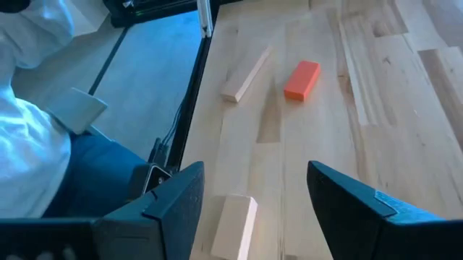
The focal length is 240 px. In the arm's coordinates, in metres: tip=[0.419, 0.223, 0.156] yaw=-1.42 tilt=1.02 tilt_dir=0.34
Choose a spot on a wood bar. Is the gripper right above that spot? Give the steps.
Wood bar: at (246, 74)
Going straight down, the gripper lands at: (293, 239)
Offset right in the image ≈ -0.038 m
Offset up in the image ≈ 0.235 m
Image right, in the arm's axes = (cos(yaw), sin(yaw)) = (cos(-1.42), sin(-1.42)) = (0.150, -0.989)
Image up, in the arm's axes = (-sin(yaw), cos(yaw)) = (0.989, 0.150)
Move = offset right × image right + offset up × image up = -0.038 × (0.150, -0.989) + 0.235 × (0.989, 0.150) = (0.227, 0.073) m
Target = tip + move = (0.419, 0.223) + (0.227, 0.073) = (0.646, 0.296) m
Length of the move = √(0.227² + 0.073²) = 0.238 m
Lined up (within 0.02 m)? 0.238 ≥ 0.02, so no
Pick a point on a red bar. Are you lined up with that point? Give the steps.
Red bar: at (302, 79)
Going straight down, the gripper lands at: (293, 239)
Offset right in the image ≈ 0.041 m
Offset up in the image ≈ 0.196 m
Image right, in the arm's axes = (cos(yaw), sin(yaw)) = (cos(-1.42), sin(-1.42)) = (0.150, -0.989)
Image up, in the arm's axes = (-sin(yaw), cos(yaw)) = (0.989, 0.150)
Move = offset right × image right + offset up × image up = 0.041 × (0.150, -0.989) + 0.196 × (0.989, 0.150) = (0.200, -0.011) m
Target = tip + move = (0.419, 0.223) + (0.200, -0.011) = (0.619, 0.212) m
Length of the move = √(0.200² + (-0.011)²) = 0.200 m
Lined up (within 0.02 m)? 0.200 ≥ 0.02, so no
